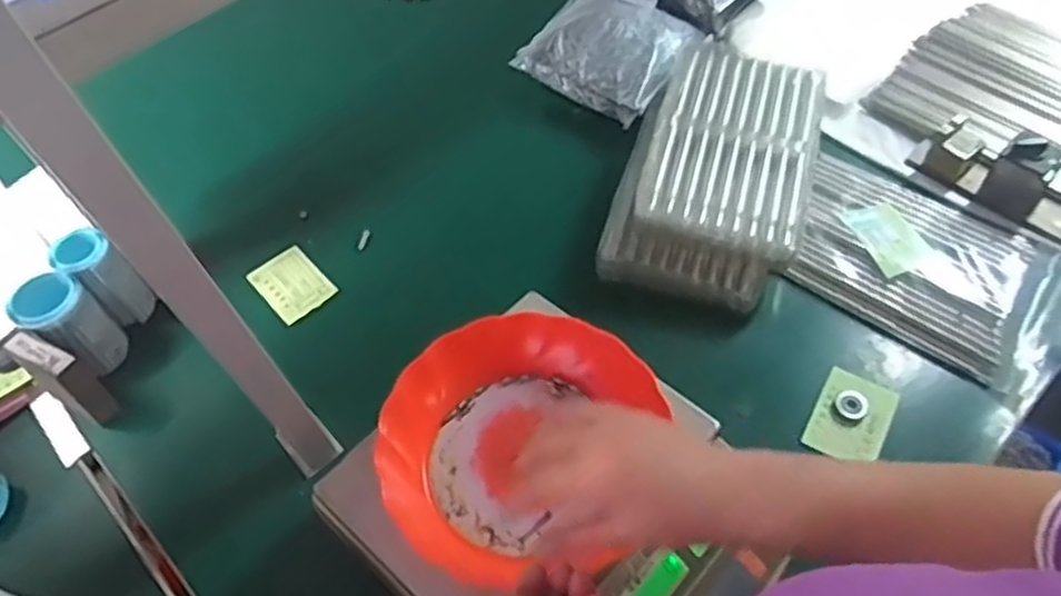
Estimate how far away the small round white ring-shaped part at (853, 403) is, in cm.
72.6
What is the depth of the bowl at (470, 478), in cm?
56.9
